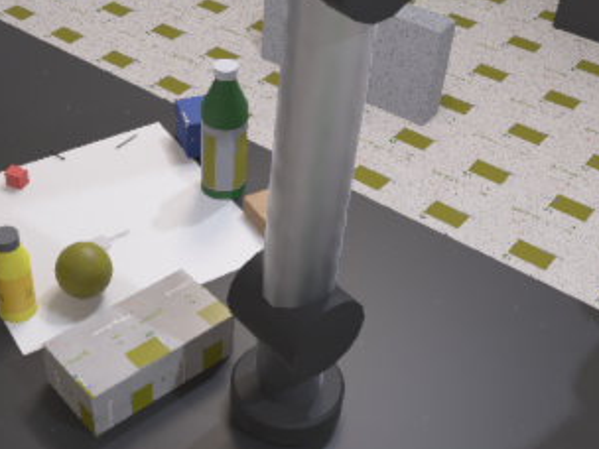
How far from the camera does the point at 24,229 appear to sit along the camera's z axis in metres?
1.15

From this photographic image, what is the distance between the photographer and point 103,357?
92.2cm

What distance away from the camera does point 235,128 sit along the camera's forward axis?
114.8cm

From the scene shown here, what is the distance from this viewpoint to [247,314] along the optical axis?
34.25 inches

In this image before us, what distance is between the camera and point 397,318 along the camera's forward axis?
108.2cm

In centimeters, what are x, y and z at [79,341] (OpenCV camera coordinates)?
(-22.5, 12.0, 93.5)

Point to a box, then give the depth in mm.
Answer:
[138,349], 933 mm

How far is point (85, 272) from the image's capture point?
101.9 centimetres

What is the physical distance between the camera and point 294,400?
924 mm

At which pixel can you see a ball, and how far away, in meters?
(83, 270), 1.018 meters

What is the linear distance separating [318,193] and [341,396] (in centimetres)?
27.7

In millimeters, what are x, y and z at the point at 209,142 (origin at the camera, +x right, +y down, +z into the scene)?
(-113, -102, 1162)

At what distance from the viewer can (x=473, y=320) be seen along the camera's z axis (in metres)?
1.09
